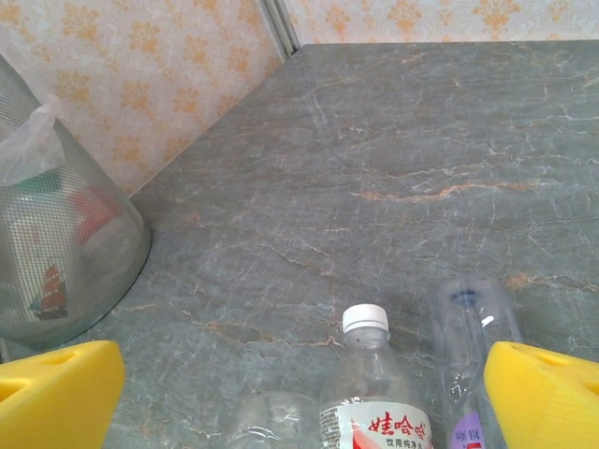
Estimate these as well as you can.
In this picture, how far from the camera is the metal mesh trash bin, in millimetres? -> 379 mm
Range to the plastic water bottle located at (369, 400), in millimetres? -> 199 mm
